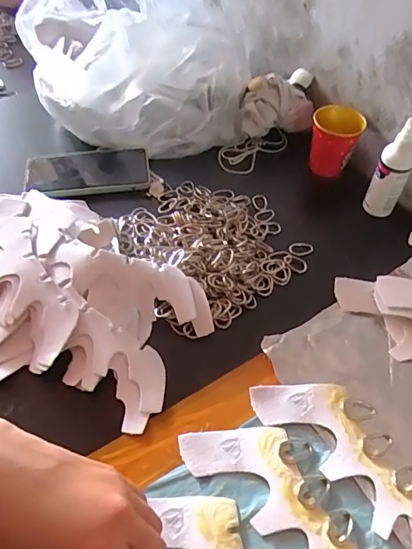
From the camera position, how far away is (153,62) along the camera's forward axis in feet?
1.957

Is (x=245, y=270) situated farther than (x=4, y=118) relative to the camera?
No

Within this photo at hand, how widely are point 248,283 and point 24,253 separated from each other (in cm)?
24.3

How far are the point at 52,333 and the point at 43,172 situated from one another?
0.263 m

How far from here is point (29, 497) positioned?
10.28 inches

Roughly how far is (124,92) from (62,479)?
48.2cm

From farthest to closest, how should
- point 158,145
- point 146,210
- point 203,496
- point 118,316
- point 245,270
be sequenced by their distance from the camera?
point 158,145 > point 146,210 > point 245,270 > point 118,316 > point 203,496

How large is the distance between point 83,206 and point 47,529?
398 mm

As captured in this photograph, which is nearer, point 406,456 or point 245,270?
point 406,456

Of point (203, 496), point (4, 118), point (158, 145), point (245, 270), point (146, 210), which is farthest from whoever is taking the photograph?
point (4, 118)

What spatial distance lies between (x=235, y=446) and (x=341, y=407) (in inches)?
4.27

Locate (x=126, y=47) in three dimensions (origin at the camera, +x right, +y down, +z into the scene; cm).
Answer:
(-9.6, -27.2, 55.9)

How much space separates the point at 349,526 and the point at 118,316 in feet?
0.925

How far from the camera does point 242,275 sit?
0.508 metres

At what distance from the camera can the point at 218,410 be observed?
423mm

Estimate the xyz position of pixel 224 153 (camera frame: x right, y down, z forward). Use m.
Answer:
(0.027, -0.175, 0.668)

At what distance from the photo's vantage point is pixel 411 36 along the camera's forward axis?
520 millimetres

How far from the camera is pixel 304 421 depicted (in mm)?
412

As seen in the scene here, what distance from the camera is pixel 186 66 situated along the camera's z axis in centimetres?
63.1

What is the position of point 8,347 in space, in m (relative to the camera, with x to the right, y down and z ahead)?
(-0.196, 0.073, 0.448)

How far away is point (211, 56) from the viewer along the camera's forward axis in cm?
63.8

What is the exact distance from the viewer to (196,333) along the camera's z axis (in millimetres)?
466

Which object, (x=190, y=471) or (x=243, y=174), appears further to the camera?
(x=243, y=174)
